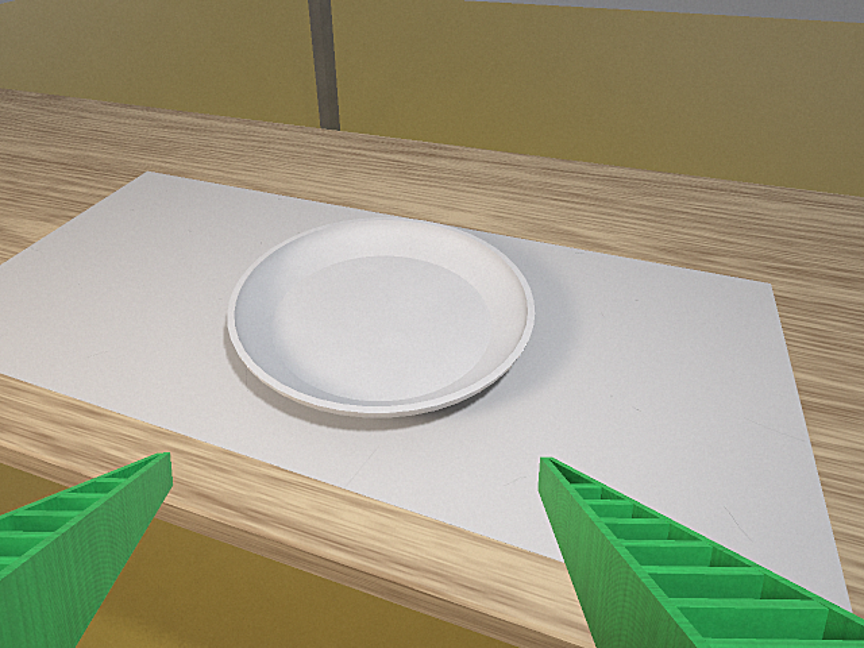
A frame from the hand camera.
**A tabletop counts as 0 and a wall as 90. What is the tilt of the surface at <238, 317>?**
58 degrees

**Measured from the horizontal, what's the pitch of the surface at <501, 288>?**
39 degrees

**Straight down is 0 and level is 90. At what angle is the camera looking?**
49 degrees

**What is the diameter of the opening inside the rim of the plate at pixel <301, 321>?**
8 inches

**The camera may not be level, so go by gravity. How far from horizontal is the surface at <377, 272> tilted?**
0 degrees

